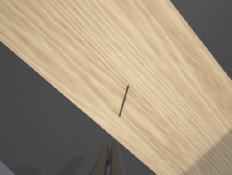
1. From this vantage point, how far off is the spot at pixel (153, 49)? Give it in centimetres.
About 20.8 centimetres.
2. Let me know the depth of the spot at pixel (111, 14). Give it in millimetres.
About 195 millimetres.
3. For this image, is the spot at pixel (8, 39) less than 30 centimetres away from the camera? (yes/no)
Yes.
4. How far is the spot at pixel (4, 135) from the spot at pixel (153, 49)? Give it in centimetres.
About 32.8 centimetres.
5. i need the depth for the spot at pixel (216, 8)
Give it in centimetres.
About 18.9 centimetres.
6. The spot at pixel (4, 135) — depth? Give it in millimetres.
About 266 millimetres.
